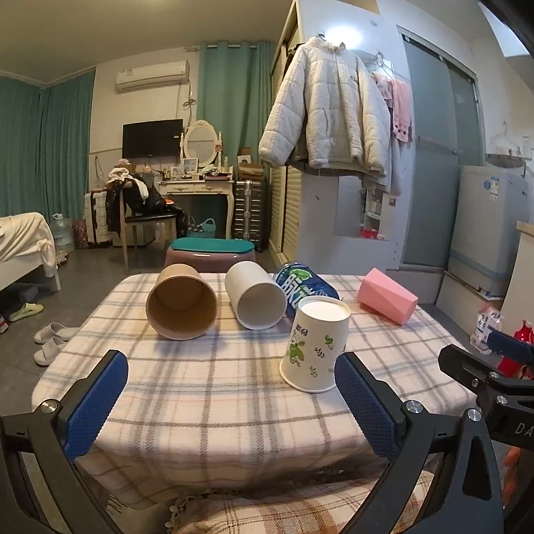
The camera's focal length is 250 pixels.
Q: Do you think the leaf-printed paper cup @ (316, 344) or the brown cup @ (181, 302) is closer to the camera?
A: The leaf-printed paper cup is closer.
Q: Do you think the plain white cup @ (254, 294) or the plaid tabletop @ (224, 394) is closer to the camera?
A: The plaid tabletop is closer.
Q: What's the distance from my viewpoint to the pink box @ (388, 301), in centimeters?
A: Its depth is about 34.3 cm.
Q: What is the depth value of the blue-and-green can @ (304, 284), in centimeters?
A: Close to 33.3 cm.
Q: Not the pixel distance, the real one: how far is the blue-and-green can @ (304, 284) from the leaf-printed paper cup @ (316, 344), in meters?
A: Roughly 0.129 m in a straight line.
